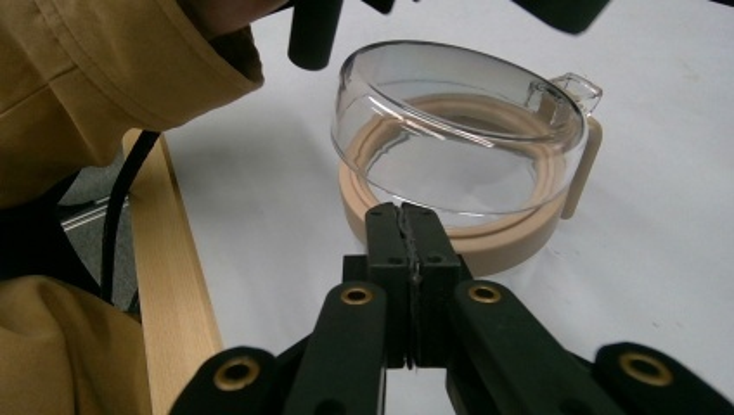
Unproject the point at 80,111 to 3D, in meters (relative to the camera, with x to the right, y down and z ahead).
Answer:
(-0.154, -0.052, 0.201)

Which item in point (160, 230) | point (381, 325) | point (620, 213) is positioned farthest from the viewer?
point (160, 230)

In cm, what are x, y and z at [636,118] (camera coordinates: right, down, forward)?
(19.3, -6.3, 26.7)

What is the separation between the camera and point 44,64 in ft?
0.614

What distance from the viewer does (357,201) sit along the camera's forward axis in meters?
0.159

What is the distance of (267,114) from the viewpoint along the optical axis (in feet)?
1.048

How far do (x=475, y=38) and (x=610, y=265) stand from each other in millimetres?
255

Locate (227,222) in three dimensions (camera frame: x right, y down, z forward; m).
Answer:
(-0.091, 0.010, 0.247)

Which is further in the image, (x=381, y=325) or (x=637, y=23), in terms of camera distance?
(x=637, y=23)

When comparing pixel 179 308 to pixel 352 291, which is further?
pixel 179 308

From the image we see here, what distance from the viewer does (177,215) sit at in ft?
0.861

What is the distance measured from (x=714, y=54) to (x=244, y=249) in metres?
0.395

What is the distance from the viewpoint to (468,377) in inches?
2.57

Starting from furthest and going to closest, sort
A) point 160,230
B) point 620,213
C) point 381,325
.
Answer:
point 160,230, point 620,213, point 381,325

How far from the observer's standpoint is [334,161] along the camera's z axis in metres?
0.273

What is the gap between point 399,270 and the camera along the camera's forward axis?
0.250ft

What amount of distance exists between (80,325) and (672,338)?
31.2 cm

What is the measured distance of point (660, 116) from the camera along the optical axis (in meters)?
0.265

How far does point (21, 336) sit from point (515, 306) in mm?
234

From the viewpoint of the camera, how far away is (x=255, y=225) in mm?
243

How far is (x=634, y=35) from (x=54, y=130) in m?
0.452

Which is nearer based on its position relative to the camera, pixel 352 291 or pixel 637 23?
pixel 352 291

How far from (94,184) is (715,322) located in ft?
4.940
